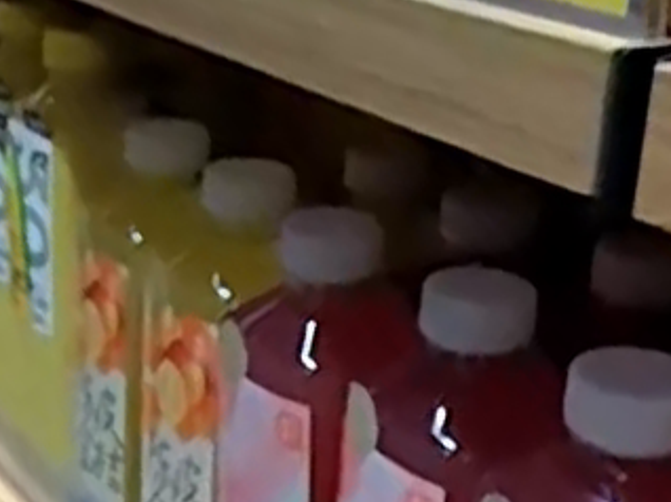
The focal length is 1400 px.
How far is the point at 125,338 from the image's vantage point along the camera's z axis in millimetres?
651

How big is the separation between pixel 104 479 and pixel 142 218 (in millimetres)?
135

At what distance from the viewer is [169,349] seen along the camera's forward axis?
603 millimetres

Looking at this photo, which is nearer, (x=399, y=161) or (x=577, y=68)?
(x=577, y=68)

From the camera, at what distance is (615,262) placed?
0.522m

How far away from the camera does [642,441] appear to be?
41.9 cm

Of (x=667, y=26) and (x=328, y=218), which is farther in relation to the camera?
(x=328, y=218)

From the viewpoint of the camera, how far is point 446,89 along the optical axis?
40.2cm

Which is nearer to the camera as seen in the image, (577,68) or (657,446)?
(577,68)

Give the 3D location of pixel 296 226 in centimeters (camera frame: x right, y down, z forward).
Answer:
(-1.5, -0.9, 54.4)

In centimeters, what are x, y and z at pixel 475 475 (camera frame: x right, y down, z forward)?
(4.5, 7.3, 45.5)

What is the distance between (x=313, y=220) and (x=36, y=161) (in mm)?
220

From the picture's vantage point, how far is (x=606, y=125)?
34.5 centimetres

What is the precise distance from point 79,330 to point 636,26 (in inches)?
15.68

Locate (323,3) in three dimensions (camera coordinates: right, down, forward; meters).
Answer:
(-0.004, -0.076, 0.432)

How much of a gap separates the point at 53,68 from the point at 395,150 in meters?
0.211

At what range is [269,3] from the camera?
45.4 centimetres

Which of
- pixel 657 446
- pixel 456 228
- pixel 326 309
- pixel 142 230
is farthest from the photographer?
pixel 142 230

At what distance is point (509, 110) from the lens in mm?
374

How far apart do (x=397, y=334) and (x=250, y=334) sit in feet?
0.239

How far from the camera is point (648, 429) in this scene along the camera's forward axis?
41.9cm

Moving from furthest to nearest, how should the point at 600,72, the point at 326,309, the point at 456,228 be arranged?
the point at 456,228 → the point at 326,309 → the point at 600,72
